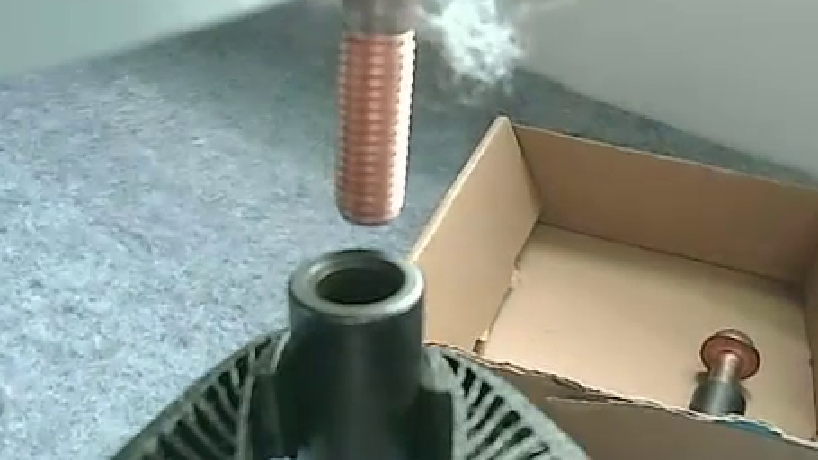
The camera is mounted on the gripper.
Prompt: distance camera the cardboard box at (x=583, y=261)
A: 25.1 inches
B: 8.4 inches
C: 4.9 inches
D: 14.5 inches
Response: D: 14.5 inches

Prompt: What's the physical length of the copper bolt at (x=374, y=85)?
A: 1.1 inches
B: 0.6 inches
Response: A: 1.1 inches

